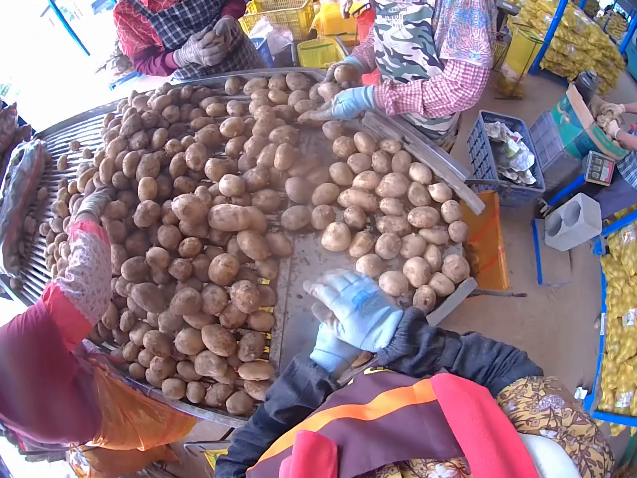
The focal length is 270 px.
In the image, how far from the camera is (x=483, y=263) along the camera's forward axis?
824 mm

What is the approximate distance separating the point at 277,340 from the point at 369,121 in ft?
1.951

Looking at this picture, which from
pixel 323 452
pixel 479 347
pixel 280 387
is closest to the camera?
pixel 323 452

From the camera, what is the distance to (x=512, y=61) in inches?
45.66

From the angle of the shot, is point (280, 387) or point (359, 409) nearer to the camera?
point (359, 409)

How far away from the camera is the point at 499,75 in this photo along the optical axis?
4.477ft

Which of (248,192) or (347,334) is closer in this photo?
(347,334)

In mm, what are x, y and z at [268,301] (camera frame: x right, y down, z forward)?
(-104, 130, 536)

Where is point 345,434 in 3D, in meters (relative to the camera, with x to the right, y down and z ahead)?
(0.025, 0.192, 0.206)

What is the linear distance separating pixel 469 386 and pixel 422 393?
0.172 feet

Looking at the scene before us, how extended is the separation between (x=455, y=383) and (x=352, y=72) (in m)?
0.678

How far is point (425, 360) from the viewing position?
29.6 centimetres

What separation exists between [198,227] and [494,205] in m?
0.797

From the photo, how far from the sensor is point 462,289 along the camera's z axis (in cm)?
50.5

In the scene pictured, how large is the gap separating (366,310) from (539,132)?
1.469 m

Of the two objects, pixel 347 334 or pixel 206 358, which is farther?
pixel 206 358

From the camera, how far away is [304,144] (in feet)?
2.194

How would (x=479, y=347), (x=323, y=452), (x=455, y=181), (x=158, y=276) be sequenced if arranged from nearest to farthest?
(x=323, y=452), (x=479, y=347), (x=158, y=276), (x=455, y=181)

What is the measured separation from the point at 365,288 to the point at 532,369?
0.877 ft

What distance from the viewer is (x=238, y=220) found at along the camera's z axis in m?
0.522

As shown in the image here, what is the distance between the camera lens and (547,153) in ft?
3.077

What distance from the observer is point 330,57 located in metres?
1.012

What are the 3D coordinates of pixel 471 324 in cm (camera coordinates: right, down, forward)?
(77.5, 44.2, 113.9)
